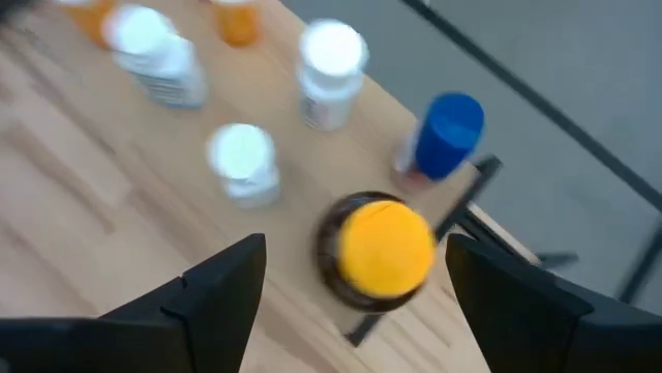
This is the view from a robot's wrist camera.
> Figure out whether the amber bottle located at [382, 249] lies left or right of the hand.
Right
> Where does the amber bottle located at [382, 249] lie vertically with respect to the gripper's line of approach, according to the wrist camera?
2.9cm down
